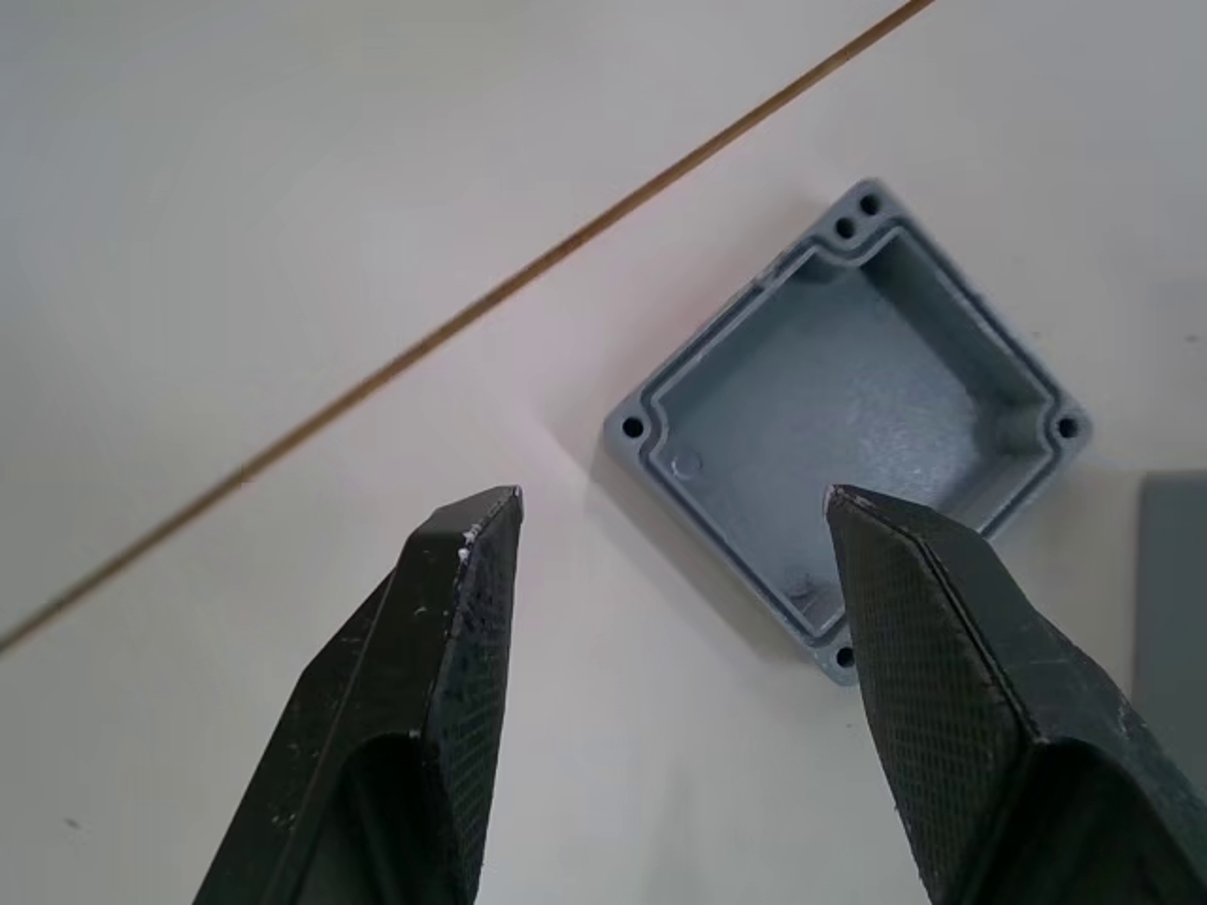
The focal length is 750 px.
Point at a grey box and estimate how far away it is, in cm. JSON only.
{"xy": [860, 368], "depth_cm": 15.5}
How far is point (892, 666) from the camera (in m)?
0.077
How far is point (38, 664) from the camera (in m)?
0.144
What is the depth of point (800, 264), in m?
0.146
